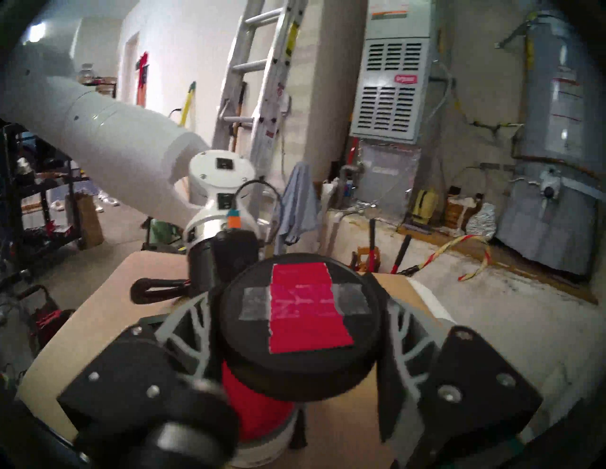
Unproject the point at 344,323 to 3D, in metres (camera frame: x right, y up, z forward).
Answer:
(0.017, -0.035, 0.082)

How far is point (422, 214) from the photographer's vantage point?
1.306 meters

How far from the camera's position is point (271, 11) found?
1081 millimetres

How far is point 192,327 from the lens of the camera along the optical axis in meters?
0.084

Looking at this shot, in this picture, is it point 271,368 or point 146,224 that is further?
point 146,224

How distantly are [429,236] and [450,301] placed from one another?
1.105ft

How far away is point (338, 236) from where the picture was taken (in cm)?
137.1

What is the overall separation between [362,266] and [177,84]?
2.592 metres

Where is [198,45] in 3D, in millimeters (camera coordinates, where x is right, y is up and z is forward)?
(-964, 1743, 1902)

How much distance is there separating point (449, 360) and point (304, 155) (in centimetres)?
148.4

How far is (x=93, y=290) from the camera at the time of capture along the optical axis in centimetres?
128.7

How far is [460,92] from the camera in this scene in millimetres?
1389

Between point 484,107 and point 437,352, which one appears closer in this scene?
point 437,352

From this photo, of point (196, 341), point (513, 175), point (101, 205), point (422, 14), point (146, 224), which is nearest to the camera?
point (196, 341)

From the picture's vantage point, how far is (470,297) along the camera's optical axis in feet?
3.250

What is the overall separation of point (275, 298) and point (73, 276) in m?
2.074

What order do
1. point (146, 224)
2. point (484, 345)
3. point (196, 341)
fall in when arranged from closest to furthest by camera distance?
point (484, 345)
point (196, 341)
point (146, 224)

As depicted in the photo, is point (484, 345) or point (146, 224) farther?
point (146, 224)

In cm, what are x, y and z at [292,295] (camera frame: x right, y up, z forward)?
(-0.3, -2.7, 9.4)

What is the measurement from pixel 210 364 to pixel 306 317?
0.037m

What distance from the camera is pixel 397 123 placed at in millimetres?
1090

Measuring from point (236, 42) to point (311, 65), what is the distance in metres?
0.482

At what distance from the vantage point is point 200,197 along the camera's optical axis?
0.246m
